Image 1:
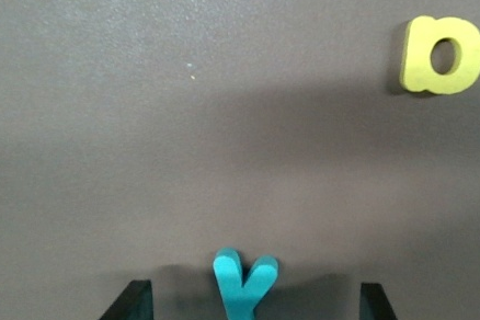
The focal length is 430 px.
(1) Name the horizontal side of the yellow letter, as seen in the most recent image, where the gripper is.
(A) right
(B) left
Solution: B
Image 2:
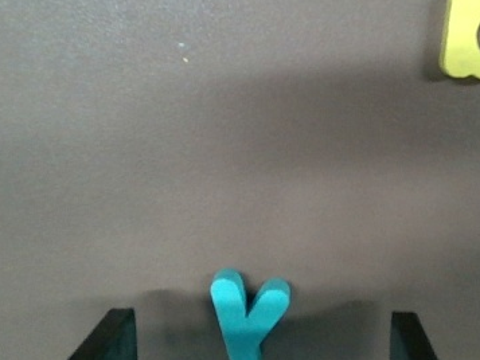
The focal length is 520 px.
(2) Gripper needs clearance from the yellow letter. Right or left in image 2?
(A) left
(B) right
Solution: A
